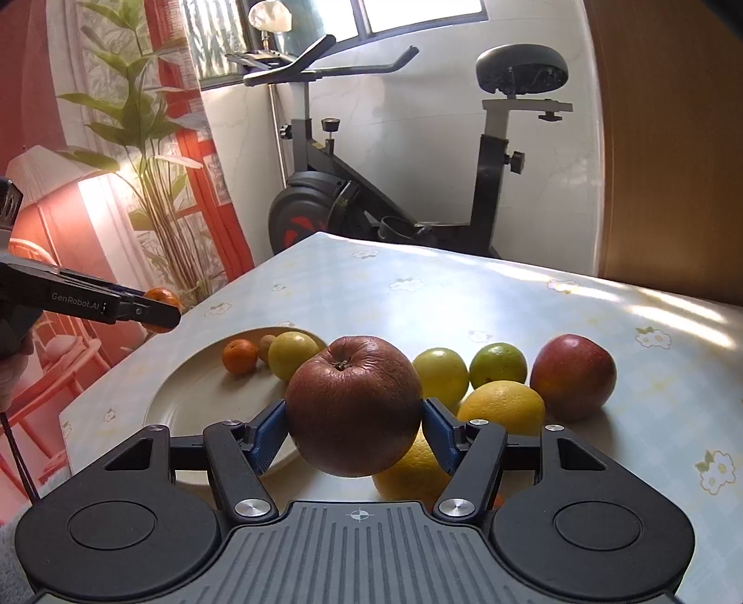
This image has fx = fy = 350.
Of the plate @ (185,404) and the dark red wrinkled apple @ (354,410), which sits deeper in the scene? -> The plate.
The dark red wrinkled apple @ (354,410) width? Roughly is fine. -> Approximately 2 in.
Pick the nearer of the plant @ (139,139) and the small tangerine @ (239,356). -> The small tangerine.
